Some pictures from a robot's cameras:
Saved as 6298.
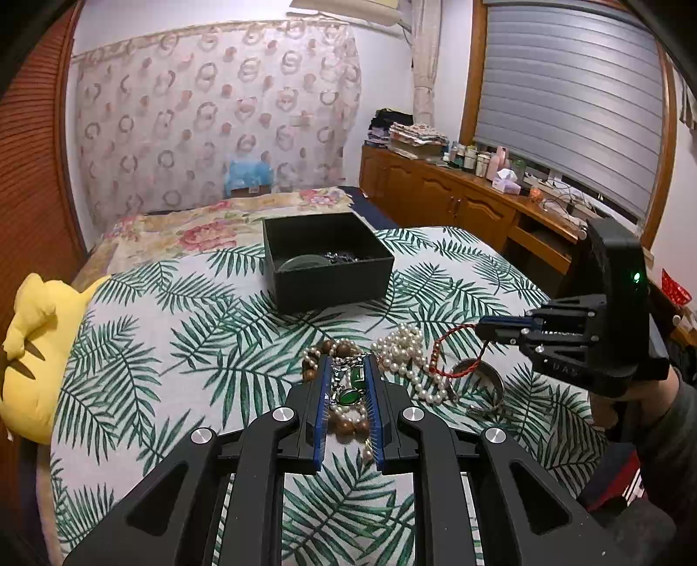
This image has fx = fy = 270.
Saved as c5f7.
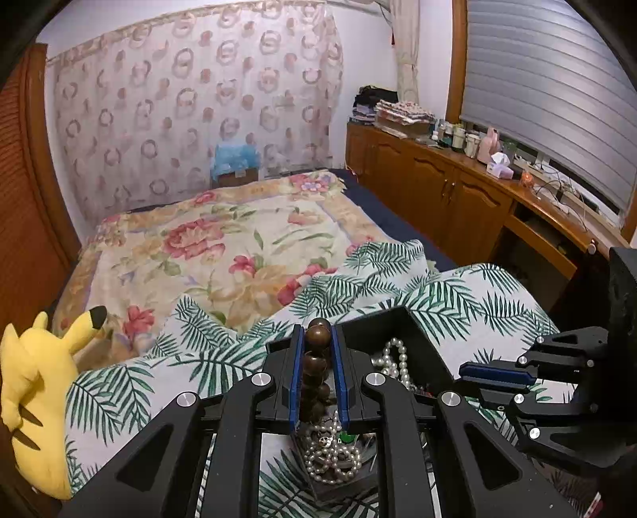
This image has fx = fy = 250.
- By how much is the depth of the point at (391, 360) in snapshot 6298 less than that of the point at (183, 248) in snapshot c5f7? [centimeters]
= 58.5
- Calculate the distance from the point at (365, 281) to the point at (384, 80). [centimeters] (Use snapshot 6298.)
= 240.7
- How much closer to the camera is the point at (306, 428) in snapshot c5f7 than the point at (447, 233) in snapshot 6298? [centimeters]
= 32.5
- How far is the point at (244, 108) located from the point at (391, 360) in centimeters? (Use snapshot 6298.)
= 211.2
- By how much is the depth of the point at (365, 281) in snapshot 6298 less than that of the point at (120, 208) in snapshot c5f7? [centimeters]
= 115.7
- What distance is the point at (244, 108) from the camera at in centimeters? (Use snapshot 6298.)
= 152.6
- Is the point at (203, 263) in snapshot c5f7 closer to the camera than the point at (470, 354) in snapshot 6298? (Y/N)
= N
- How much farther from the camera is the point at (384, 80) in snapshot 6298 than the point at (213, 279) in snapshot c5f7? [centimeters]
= 106.3
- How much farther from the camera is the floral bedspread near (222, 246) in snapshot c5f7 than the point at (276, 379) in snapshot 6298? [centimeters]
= 61.9
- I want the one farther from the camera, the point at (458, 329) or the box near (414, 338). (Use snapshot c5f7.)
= point at (458, 329)
